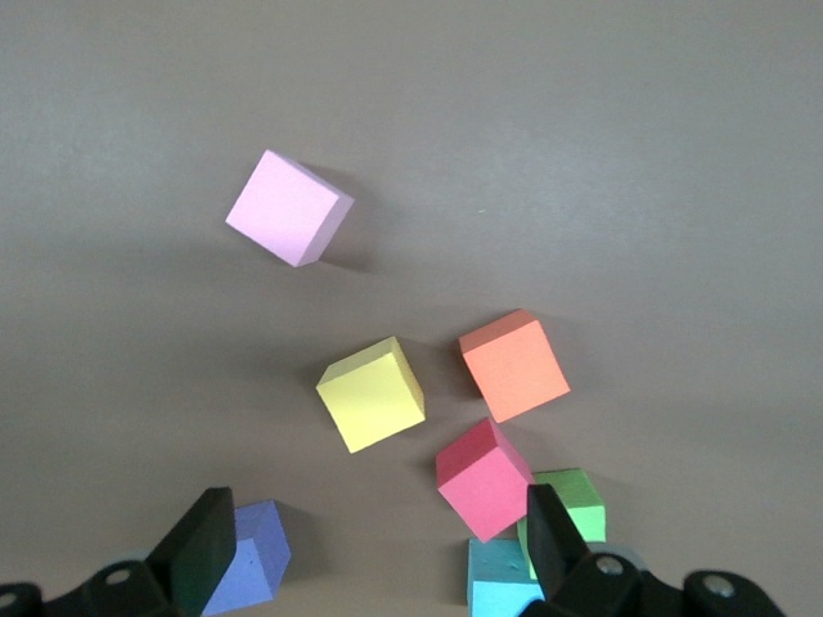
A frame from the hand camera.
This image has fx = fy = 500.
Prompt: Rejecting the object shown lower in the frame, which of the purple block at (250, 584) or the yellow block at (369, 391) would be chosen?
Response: the yellow block

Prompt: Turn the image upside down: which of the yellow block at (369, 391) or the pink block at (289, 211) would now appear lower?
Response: the pink block

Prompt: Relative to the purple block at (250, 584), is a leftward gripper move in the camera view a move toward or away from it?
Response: toward

